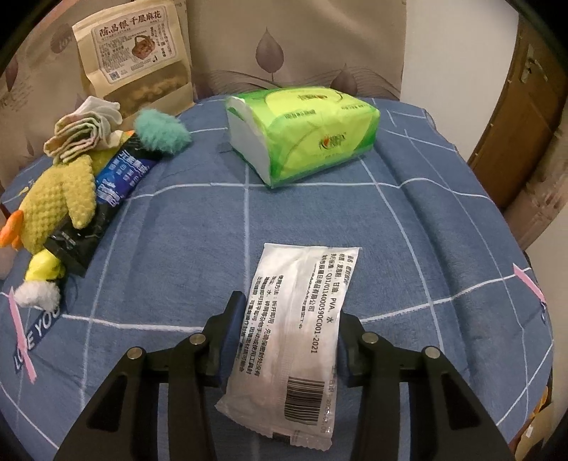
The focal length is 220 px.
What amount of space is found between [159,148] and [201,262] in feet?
0.496

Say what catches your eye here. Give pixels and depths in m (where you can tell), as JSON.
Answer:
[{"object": "teal puff", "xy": [162, 131], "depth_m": 0.192}, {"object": "brown snack bag", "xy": [135, 57]}, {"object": "white sachet", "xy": [295, 337], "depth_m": 0.093}, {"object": "green tissue pack", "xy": [305, 131], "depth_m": 0.158}, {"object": "folded cloth", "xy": [83, 131]}, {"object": "dark wrapper", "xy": [107, 199], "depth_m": 0.155}]

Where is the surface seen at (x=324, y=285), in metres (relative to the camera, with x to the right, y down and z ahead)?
(0.020, 0.022, 0.104)

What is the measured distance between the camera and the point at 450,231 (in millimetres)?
159

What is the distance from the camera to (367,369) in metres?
0.065

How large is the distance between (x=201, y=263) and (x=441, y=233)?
0.199 m

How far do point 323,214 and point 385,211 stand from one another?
0.059 meters

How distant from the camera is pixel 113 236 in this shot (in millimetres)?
153

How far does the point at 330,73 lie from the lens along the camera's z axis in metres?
0.325

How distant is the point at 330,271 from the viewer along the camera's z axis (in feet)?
0.356

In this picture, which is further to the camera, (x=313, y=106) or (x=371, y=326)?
(x=313, y=106)

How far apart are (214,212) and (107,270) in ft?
0.347

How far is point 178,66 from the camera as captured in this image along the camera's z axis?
246 mm

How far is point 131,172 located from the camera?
0.594 feet

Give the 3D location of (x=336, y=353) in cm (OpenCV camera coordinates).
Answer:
(2.3, 4.9, 8.3)

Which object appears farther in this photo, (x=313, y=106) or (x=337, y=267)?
(x=313, y=106)

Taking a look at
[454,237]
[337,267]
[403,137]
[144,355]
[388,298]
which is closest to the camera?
[144,355]

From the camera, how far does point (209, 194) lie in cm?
18.2
